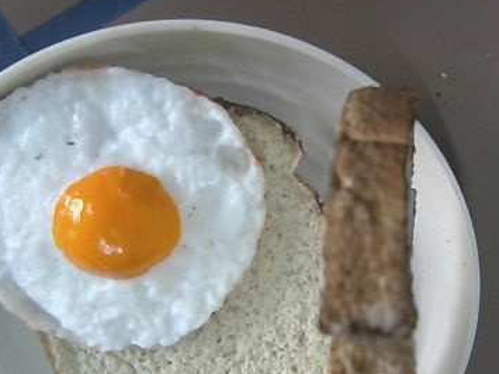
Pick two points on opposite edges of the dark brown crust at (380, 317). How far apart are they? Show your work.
Real size ~ 1.6 cm
Edge pixels: (319, 318), (416, 317)
Apparent size = sqrt((416 - 319)**2 + (318 - 317)**2) = 97 px
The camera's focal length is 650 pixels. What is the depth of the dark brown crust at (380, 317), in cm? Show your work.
Depth = focal length * real size / apparent size = 650 * 1.6 / 97 = 10.7 cm
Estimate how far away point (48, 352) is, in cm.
21.4
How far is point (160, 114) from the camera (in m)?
0.196
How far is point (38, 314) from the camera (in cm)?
20.5
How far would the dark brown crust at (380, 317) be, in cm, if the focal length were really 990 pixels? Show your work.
Depth = focal length * real size / apparent size = 990 * 1.6 / 97 = 16.3 cm
